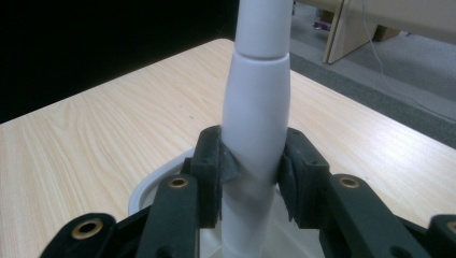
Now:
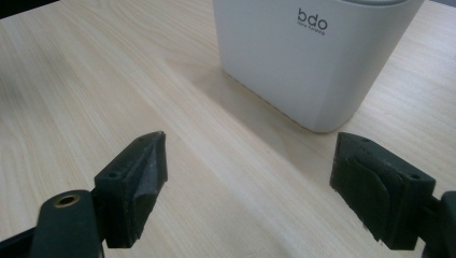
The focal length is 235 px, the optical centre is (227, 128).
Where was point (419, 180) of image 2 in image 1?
on the gripper
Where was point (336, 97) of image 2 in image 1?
out of view
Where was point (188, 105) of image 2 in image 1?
out of view
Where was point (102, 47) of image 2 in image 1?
[49, 202]
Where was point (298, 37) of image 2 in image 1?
out of view
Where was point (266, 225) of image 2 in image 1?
out of view
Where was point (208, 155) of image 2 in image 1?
out of view
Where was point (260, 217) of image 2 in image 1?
out of view
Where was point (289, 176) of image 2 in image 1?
out of view
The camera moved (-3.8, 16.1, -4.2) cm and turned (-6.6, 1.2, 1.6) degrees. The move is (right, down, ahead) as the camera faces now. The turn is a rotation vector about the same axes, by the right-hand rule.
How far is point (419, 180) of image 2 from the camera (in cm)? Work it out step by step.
In image 1: it moves with the camera, so can't triangulate
Depth ≈ 6.3 cm
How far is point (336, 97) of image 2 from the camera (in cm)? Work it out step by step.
In image 1: out of view, so can't triangulate
Depth ≈ 16.4 cm
